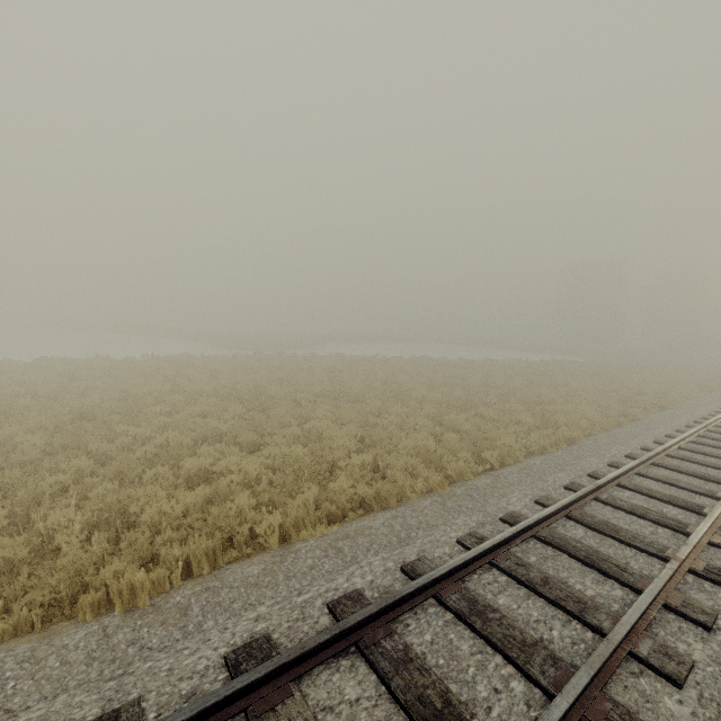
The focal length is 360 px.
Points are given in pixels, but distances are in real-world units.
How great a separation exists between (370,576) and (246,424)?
7939 millimetres

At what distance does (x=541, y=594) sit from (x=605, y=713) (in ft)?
4.28

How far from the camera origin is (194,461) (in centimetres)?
789

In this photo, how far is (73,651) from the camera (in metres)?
3.44

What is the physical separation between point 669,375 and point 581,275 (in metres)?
29.3

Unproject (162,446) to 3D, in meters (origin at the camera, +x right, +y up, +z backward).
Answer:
(-5.00, -2.18, -9.12)

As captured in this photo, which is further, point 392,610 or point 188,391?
point 188,391

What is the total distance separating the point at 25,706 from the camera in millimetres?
2953

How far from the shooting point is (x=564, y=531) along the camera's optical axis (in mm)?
5613

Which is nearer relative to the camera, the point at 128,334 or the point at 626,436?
the point at 626,436

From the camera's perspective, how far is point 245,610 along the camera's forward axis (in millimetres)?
4016

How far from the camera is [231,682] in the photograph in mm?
2854

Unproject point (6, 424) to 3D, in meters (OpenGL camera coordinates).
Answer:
(-9.61, -1.73, -9.77)

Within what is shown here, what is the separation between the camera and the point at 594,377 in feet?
86.3

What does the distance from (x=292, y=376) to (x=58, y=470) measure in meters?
12.3

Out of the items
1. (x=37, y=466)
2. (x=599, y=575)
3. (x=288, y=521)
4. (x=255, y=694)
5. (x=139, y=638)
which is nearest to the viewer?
(x=255, y=694)

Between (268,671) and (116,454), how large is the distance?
7362 millimetres

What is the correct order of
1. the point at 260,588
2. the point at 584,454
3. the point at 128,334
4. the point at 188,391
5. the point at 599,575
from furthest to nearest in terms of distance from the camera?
the point at 128,334, the point at 188,391, the point at 584,454, the point at 599,575, the point at 260,588

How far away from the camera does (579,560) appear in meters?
4.88

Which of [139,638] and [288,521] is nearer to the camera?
[139,638]
